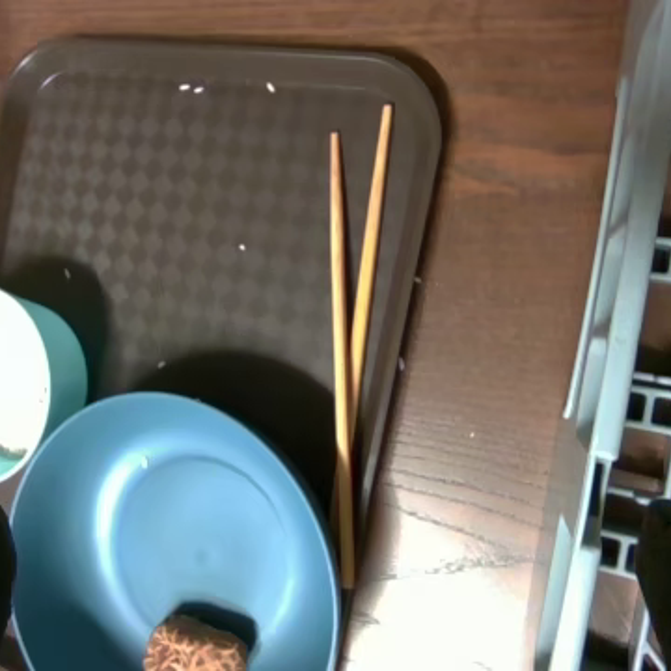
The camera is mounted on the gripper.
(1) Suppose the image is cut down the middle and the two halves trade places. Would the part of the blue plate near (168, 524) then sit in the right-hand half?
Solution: yes
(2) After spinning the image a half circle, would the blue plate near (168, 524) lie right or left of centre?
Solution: right
